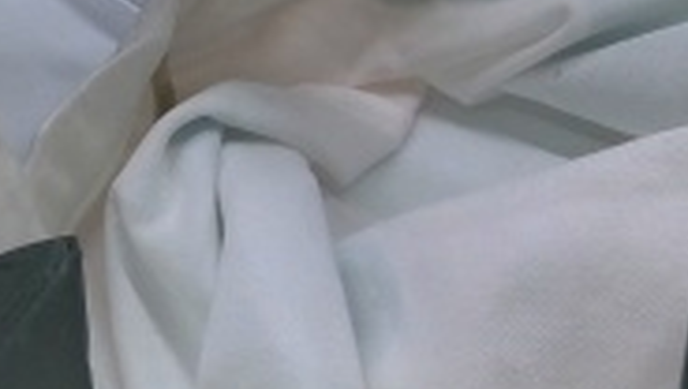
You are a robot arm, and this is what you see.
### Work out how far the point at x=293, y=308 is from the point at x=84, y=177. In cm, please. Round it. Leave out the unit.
9

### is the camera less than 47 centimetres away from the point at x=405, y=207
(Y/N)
Y

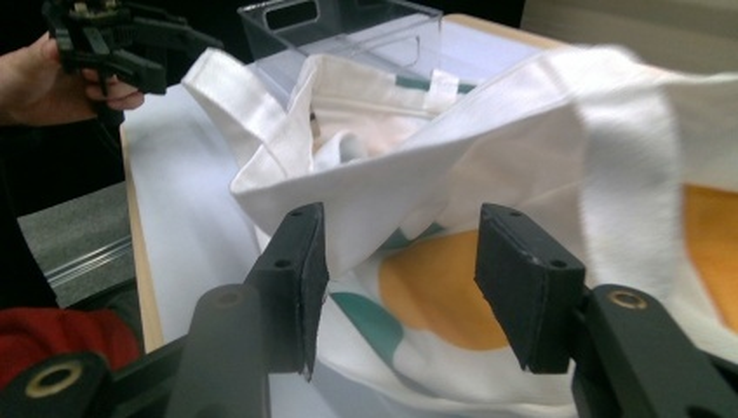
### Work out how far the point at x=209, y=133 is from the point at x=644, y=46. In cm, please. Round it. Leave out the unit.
141

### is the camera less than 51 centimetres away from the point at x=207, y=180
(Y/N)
Y

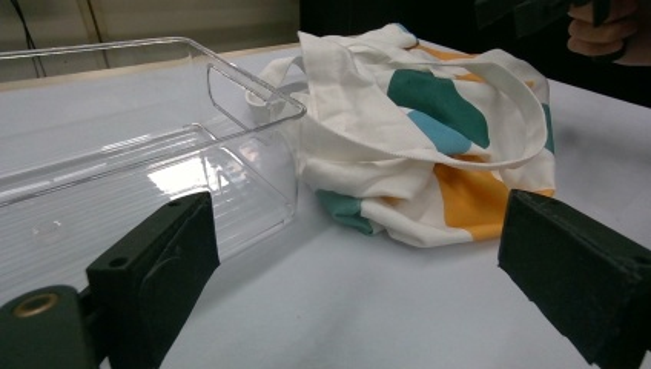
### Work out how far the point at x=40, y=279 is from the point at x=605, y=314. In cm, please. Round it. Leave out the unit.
17

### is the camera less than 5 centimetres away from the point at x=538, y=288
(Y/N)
N

